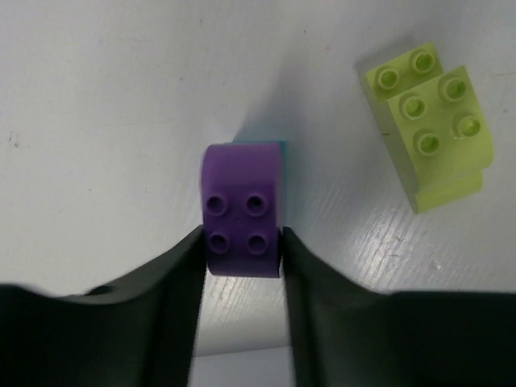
> In Hebrew reading order, which of the lime-green brick at pixel (426, 121) or the purple brick at pixel (243, 209) would be read last?
The purple brick.
> Sweeping your eyes right to left across the picture, which one do you see second, the lime-green brick at pixel (426, 121) or the purple brick at pixel (243, 209)?
The purple brick.
> Moving your eyes downward from the top of the picture, which do you hit first: the lime-green brick at pixel (426, 121) or the purple brick at pixel (243, 209)?
The lime-green brick.
